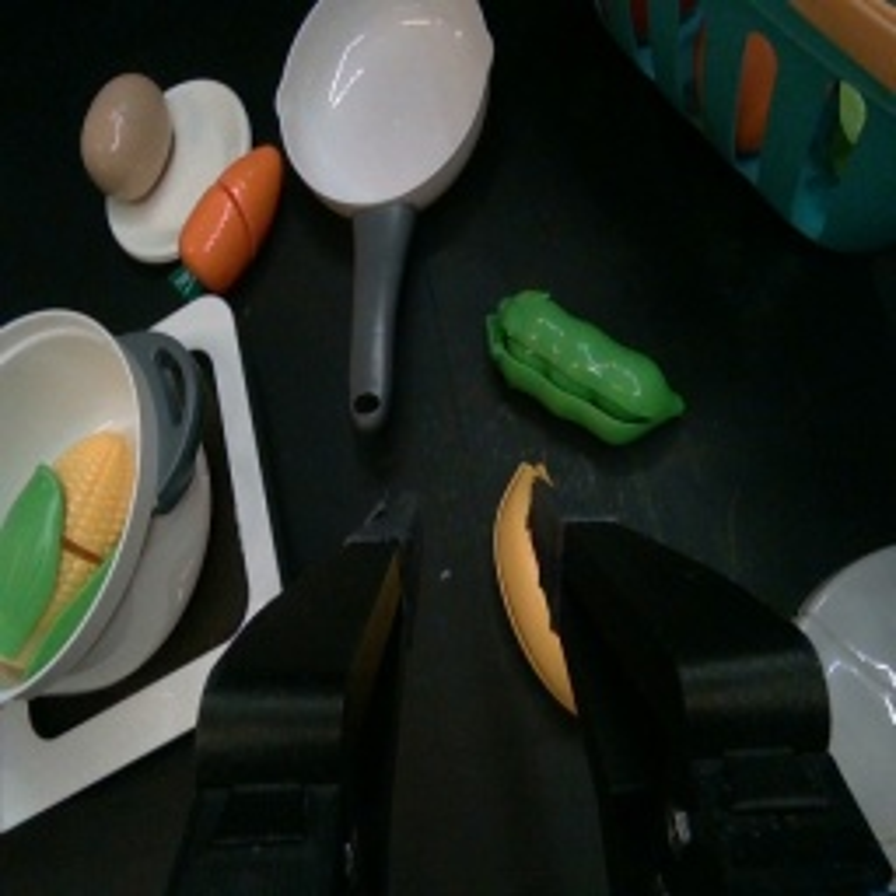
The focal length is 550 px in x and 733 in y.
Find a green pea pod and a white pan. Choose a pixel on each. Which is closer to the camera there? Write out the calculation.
Green pea pod: pixel (579, 362), depth ~ 23.8 cm
White pan: pixel (386, 89), depth ~ 31.8 cm
Comparison: 23.8 < 31.8
Closer: green pea pod
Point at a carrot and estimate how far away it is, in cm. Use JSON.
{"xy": [229, 211], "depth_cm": 29.9}
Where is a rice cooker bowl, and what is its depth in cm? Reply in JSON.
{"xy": [117, 397], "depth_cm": 24.5}
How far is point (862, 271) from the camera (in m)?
0.247
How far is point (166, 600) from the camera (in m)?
0.225
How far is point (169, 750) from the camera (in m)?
0.254
